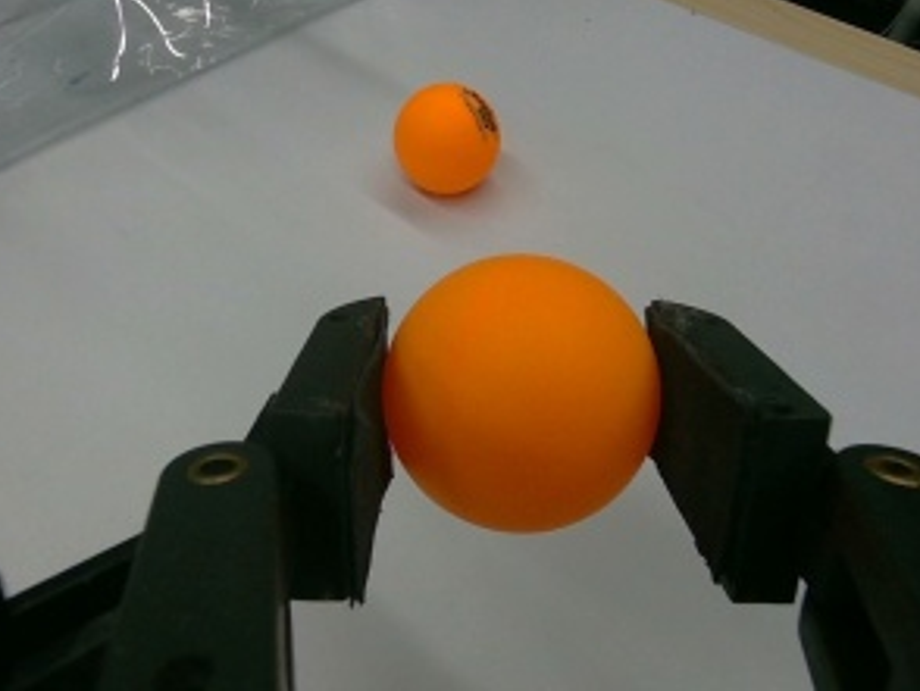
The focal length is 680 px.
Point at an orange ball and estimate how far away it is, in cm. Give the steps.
Pixel: (445, 129)
Endpoints: (447, 85), (447, 195)
Apparent span = 195 − 85 = 110 px
Physical span ≈ 3.8 cm
Distance from the camera = focal length × physical span / apparent span = 680 × 3.8 / 110 = 23.5 cm
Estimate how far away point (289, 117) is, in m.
0.291
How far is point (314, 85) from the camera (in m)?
0.307
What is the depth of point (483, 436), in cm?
8.2
